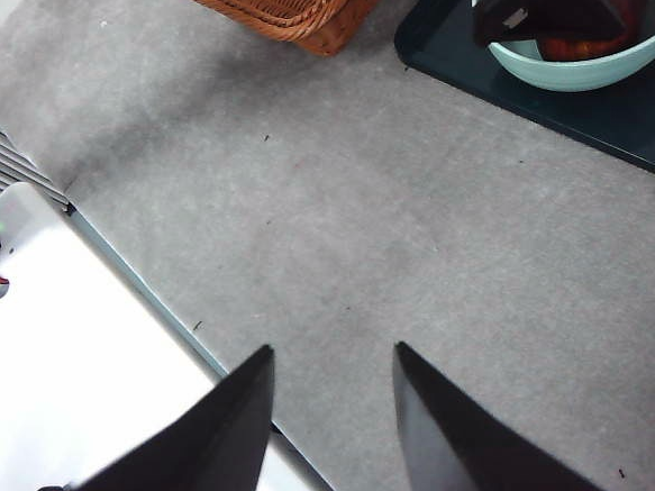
Ranking the surface at (456, 316) and the surface at (78, 137) by depth, the farther comes out as the surface at (78, 137).
By my estimate, the surface at (140, 409) is 14.5 in from the camera.
In this photo, of the surface at (88, 46) and the surface at (352, 147), the more distant one is the surface at (88, 46).
Straight-line distance, the surface at (352, 147) to the surface at (456, 316): 5.8 in.
The z-distance from the camera to the surface at (21, 253) is 18.9 in.
